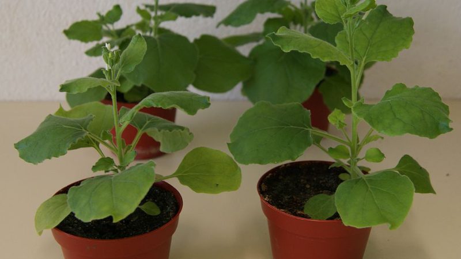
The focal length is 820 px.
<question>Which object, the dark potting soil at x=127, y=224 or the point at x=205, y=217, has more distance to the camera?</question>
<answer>the point at x=205, y=217</answer>
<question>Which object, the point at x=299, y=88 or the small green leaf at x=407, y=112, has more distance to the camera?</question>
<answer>the point at x=299, y=88</answer>
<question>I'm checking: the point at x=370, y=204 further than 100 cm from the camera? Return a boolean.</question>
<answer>false</answer>
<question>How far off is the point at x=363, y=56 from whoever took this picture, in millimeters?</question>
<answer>570 mm</answer>
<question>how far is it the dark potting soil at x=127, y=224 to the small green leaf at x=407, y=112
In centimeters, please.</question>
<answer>20.9 cm</answer>
